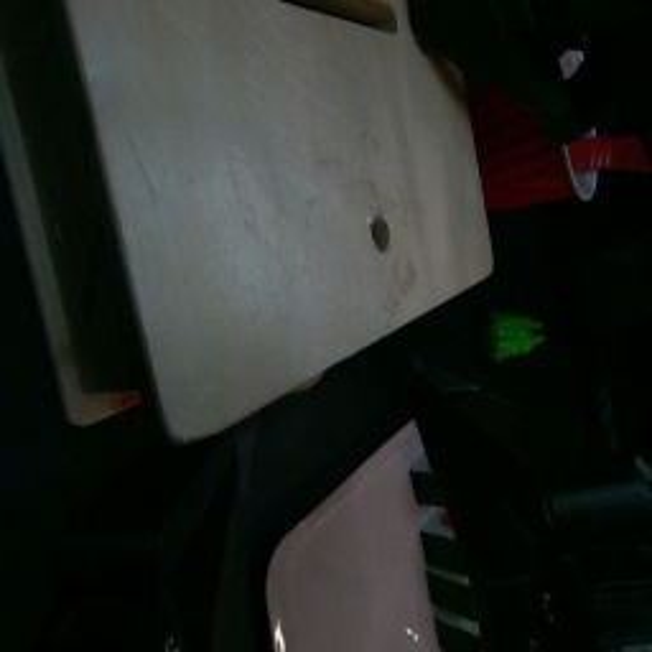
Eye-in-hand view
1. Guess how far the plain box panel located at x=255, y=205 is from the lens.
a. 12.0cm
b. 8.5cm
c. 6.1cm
b.
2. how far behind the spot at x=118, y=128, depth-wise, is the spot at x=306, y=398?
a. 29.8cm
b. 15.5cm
b.
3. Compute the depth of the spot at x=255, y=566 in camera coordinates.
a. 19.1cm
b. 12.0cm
a.
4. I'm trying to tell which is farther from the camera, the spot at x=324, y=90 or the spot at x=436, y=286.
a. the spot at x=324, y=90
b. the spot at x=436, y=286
b.
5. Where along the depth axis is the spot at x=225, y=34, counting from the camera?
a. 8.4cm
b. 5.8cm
a.
